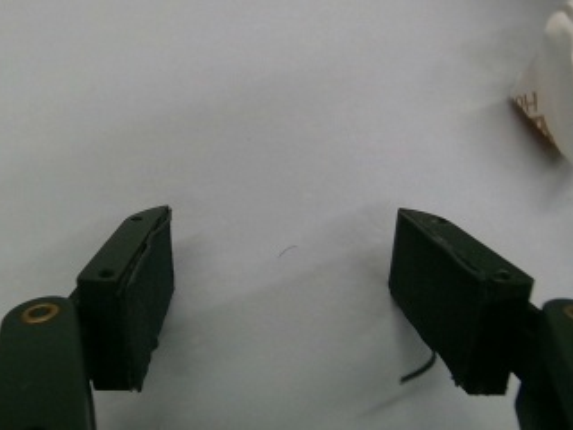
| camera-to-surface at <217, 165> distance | 12.1 centimeters |
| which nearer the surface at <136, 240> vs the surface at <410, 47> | The surface at <136, 240> |
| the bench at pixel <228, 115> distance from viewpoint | 12.8 centimeters |
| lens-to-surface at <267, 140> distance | 12.5 centimeters |
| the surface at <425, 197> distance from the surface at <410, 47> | 6.0 centimeters |
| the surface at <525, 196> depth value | 12.4 centimeters |
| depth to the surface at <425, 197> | 12.2 centimeters |
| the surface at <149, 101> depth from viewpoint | 12.8 centimeters |
